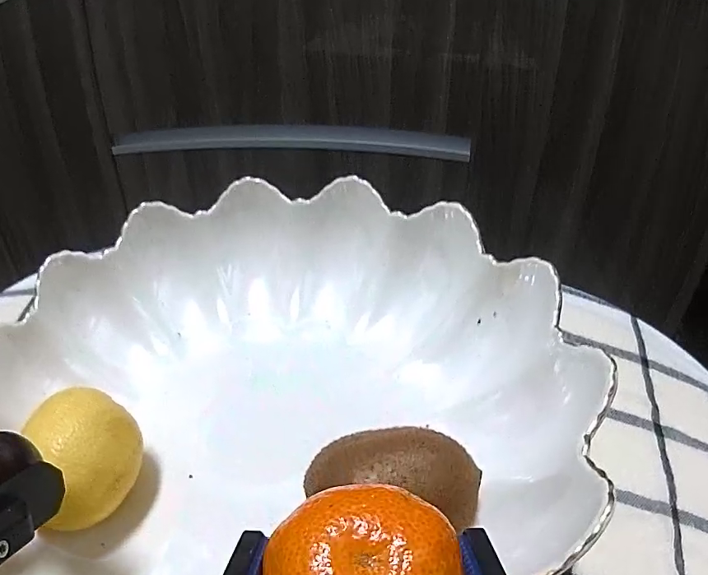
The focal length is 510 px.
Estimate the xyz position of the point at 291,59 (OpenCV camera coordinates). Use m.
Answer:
(-0.087, -0.335, 0.680)

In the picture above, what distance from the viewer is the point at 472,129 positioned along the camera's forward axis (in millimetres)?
693

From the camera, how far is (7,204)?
90.4 cm

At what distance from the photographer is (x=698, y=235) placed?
2.237 feet

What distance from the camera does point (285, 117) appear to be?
0.738 metres

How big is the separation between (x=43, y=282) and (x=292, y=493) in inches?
6.99

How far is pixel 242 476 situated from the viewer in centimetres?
21.2

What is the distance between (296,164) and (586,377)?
2.154 ft

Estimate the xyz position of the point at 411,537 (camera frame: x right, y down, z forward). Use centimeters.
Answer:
(1.2, 5.0, 9.3)

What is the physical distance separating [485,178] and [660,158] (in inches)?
10.65

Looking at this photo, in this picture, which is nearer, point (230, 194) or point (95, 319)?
point (95, 319)

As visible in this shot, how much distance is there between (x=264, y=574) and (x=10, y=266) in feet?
3.981

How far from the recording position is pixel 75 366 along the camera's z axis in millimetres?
243

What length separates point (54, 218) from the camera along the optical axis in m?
0.913

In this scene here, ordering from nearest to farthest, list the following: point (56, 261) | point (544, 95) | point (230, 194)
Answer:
point (56, 261), point (230, 194), point (544, 95)

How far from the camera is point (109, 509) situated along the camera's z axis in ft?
0.581

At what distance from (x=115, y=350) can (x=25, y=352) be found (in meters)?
0.054

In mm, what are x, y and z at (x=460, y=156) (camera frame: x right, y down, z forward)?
(151, -195, 713)

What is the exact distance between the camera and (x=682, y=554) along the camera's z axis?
177 millimetres

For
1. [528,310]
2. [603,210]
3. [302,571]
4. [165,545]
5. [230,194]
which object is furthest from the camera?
[603,210]

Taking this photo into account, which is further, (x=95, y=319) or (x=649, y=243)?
(x=649, y=243)

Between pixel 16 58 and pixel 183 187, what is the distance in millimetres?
426

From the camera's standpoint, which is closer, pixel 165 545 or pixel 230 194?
pixel 165 545
